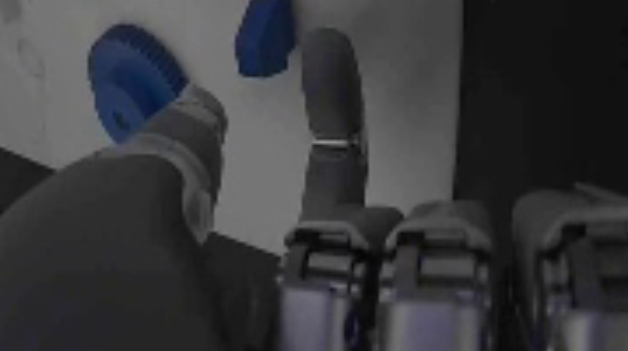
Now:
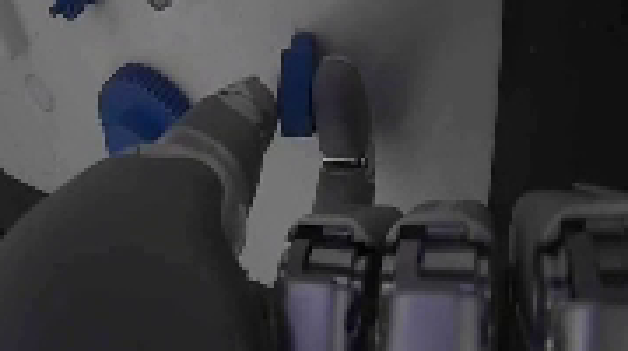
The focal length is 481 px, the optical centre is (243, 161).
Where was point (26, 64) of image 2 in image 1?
[18, 30]
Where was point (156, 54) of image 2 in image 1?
[142, 12]
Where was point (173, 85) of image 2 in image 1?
[159, 43]
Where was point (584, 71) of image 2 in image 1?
[543, 20]
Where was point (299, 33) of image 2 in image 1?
out of view
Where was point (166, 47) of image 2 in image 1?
[152, 5]
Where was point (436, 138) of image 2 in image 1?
[406, 87]
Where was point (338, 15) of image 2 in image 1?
out of view
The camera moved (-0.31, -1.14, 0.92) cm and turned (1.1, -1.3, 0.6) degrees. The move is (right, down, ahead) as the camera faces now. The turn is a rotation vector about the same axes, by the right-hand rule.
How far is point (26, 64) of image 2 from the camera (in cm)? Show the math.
In image 1: (18, 30)
Lens distortion: too large to triangulate
Depth by eye ≈ 26.5 cm
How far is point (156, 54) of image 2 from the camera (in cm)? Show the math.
In image 1: (142, 12)
Lens distortion: too large to triangulate
Depth by eye ≈ 19.4 cm
